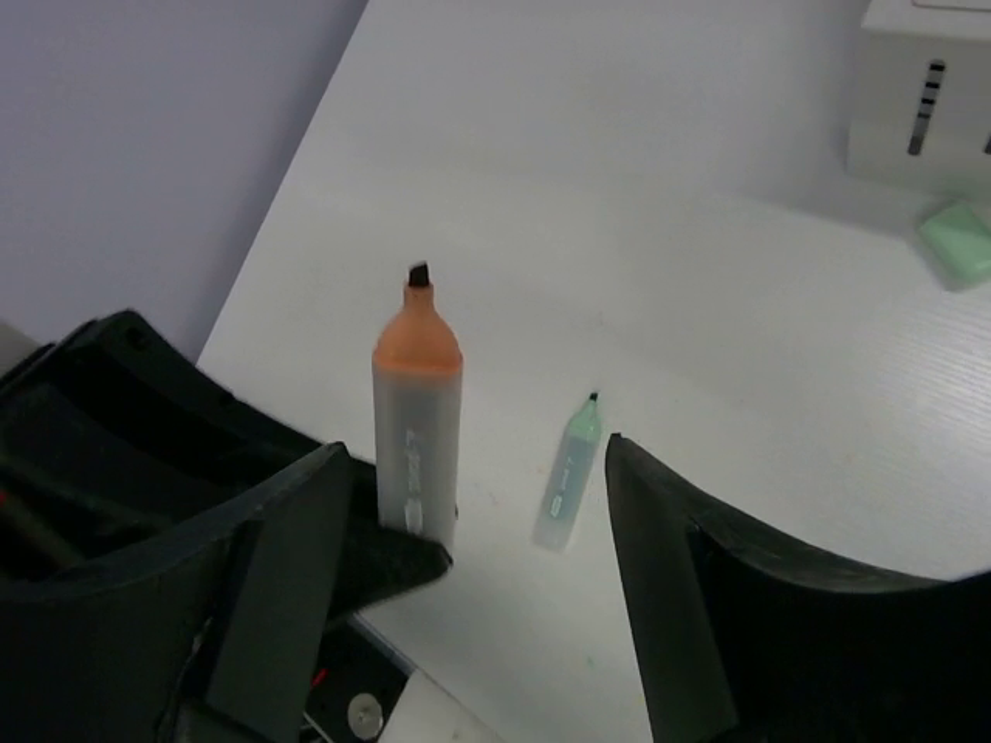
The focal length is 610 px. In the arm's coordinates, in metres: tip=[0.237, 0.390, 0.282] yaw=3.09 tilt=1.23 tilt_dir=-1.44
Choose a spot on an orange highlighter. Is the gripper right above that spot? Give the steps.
Orange highlighter: at (418, 362)
Spot straight below the gripper: (688, 523)
Offset right in the picture ≈ -0.008 m
Offset up in the picture ≈ 0.021 m
Picture right, in the arm's axes = (cos(yaw), sin(yaw)) = (cos(3.09), sin(3.09)) = (-0.999, 0.052)
Picture up, in the arm's axes = (-sin(yaw), cos(yaw)) = (-0.052, -0.999)
Move = offset right × picture right + offset up × picture up = -0.008 × (-0.999, 0.052) + 0.021 × (-0.052, -0.999) = (0.007, -0.021) m
New position = tip + move = (0.237, 0.390) + (0.007, -0.021) = (0.244, 0.369) m
Length of the move = √(0.007² + (-0.021)²) = 0.022 m
Lined up (within 0.02 m)? 0.022 ≥ 0.02, so no
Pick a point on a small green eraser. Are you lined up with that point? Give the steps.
Small green eraser: at (954, 232)
Spot straight below the gripper: (688, 523)
Offset right in the picture ≈ 0.156 m
Offset up in the picture ≈ 0.137 m
Picture right, in the arm's axes = (cos(yaw), sin(yaw)) = (cos(3.09), sin(3.09)) = (-0.999, 0.052)
Picture up, in the arm's axes = (-sin(yaw), cos(yaw)) = (-0.052, -0.999)
Move = offset right × picture right + offset up × picture up = 0.156 × (-0.999, 0.052) + 0.137 × (-0.052, -0.999) = (-0.163, -0.129) m
New position = tip + move = (0.237, 0.390) + (-0.163, -0.129) = (0.074, 0.261) m
Length of the move = √((-0.163)² + (-0.129)²) = 0.208 m
Lined up (within 0.02 m)? 0.208 ≥ 0.02, so no
